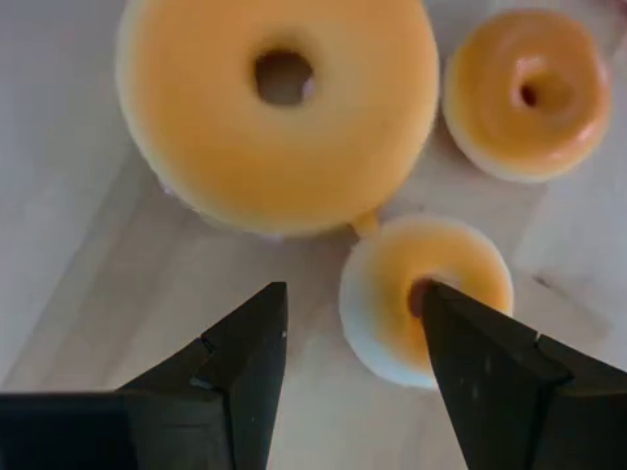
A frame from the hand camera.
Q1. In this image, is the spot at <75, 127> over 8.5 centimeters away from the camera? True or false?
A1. True

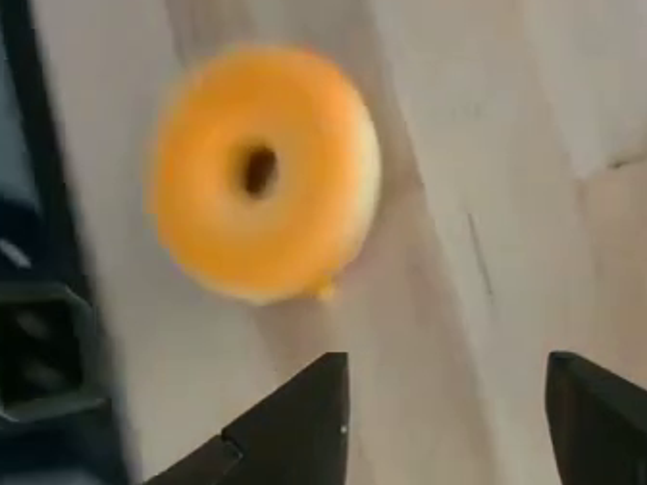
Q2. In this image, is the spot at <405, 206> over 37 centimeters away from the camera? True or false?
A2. False

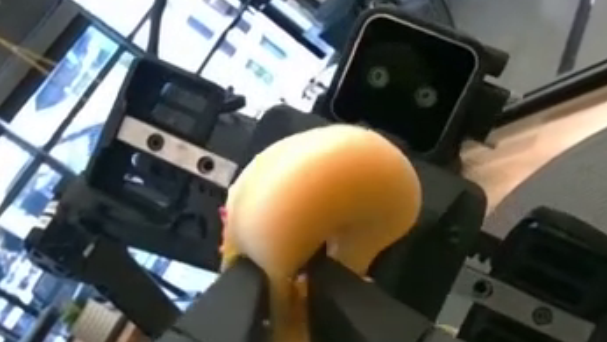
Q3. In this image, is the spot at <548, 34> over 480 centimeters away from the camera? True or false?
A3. False

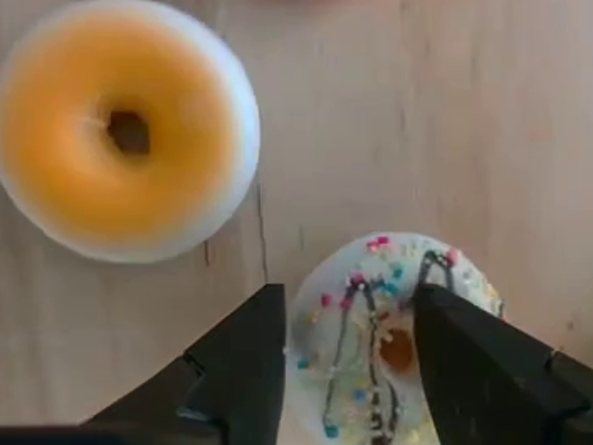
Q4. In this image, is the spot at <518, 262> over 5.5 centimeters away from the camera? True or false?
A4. True

